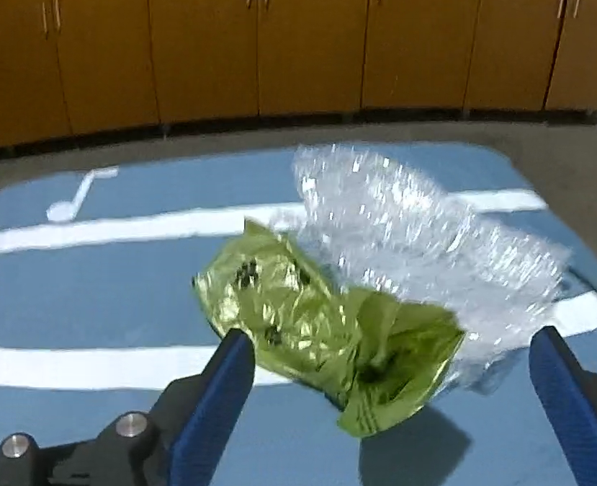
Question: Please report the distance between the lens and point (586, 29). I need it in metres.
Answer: About 1.360 m from the camera.

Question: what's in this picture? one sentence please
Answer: a gripper is reaching toward a crumpled green plastic bag next to some clear bubble wrap, on a blue surface with white stripes, with brown cabinets behind.

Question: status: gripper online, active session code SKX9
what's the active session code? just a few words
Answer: it's SKX9

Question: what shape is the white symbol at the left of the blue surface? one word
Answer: note

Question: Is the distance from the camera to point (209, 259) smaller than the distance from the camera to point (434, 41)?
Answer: Yes.

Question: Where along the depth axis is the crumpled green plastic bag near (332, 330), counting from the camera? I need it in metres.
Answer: Roughly 0.210 m from the viewpoint.

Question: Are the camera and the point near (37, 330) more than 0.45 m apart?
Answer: No.

